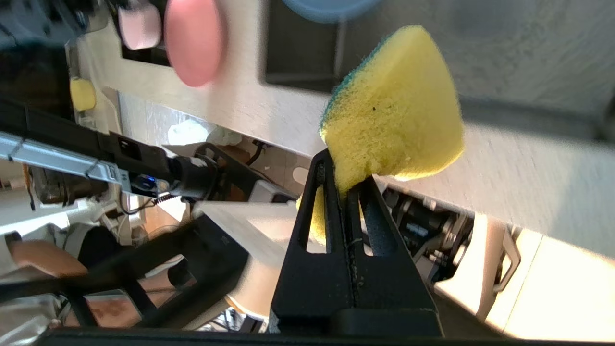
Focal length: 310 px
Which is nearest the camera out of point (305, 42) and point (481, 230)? Point (305, 42).
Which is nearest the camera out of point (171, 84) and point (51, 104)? Point (171, 84).
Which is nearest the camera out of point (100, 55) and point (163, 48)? Point (163, 48).
